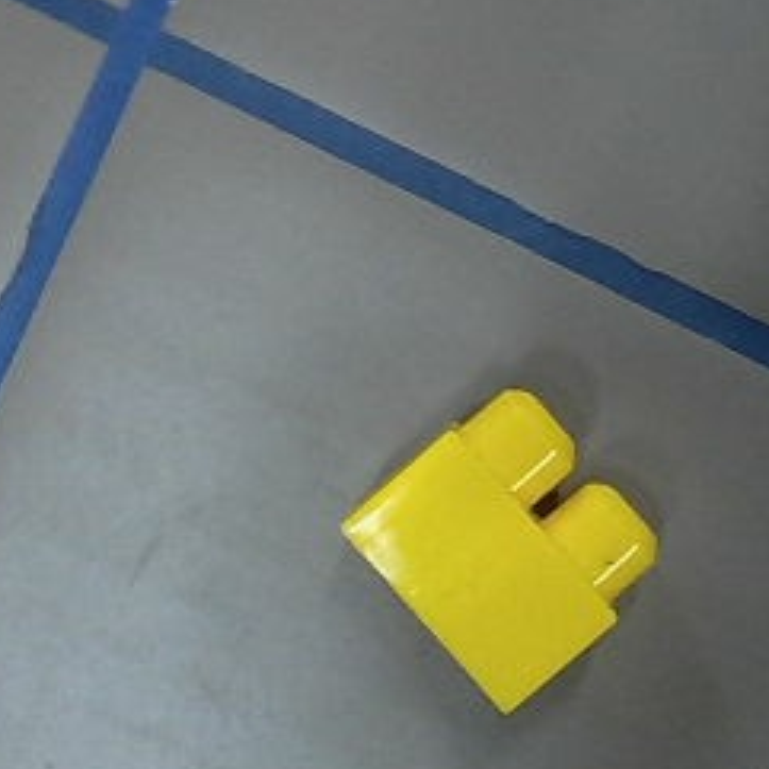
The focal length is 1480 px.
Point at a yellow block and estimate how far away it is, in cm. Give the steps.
Pixel: (512, 585)
Edge pixels: (425, 448), (592, 641)
Span in the image = sqrt((592 - 425)**2 + (641 - 448)**2) = 255 px
Real span ~ 6.3 cm
Depth = focal length * real span / span in the image = 1480 * 6.3 / 255 = 36.6 cm
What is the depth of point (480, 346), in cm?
39.1
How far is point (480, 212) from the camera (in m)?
0.387
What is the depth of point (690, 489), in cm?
39.5
